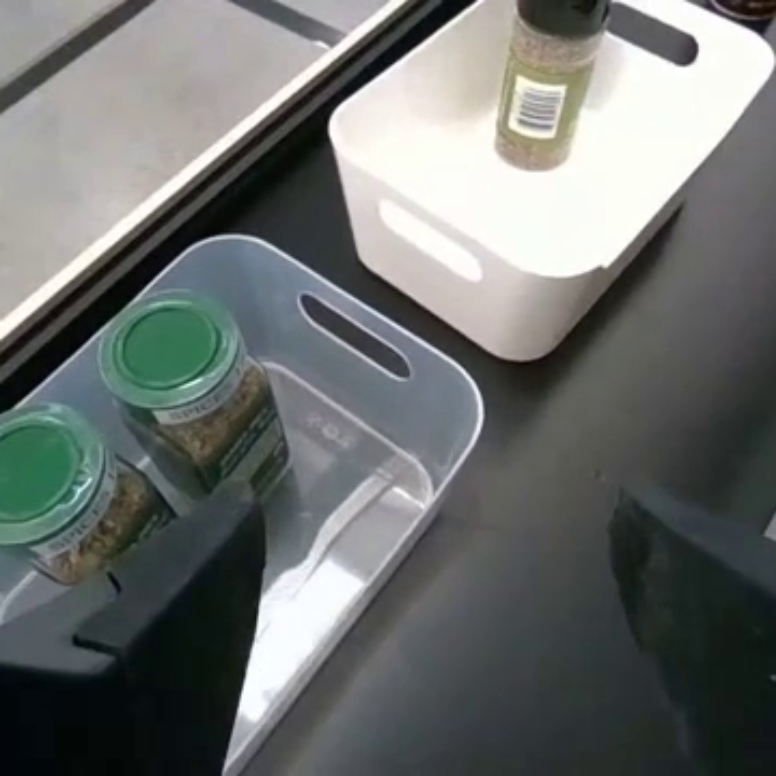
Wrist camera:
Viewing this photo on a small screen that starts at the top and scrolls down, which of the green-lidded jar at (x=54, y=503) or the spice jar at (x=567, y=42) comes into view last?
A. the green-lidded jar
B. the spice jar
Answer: A
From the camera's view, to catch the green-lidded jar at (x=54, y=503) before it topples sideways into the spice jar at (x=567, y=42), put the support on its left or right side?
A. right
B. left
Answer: A
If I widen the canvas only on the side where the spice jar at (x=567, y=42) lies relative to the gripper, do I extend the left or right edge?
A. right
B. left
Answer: A
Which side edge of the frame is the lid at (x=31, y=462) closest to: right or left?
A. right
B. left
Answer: B
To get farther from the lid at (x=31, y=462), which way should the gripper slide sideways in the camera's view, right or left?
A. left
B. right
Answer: B
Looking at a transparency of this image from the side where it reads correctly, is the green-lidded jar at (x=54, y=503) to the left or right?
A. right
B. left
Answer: B
